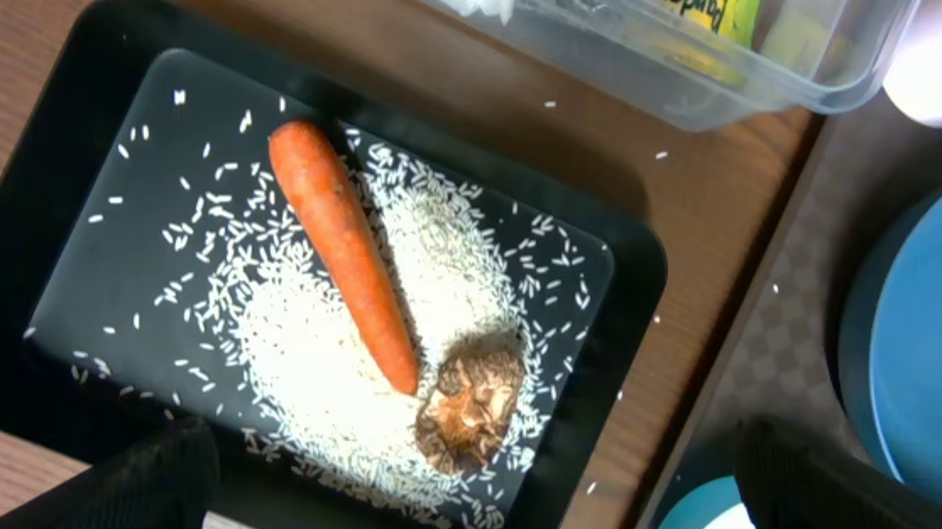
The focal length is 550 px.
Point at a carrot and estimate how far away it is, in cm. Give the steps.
Location: (306, 164)
Edge pixels: (286, 126), (416, 386)
Span in pixels = sqrt((416 - 286)^2 + (386 - 126)^2) = 291 px
True span ≈ 13.2 cm
Distance from the camera = focal length * true span / span in pixels = 550 * 13.2 / 291 = 24.9 cm
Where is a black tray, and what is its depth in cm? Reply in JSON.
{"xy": [65, 261], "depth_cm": 25.6}
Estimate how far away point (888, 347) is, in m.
0.292
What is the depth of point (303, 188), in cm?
24.1
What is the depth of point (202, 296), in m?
0.262
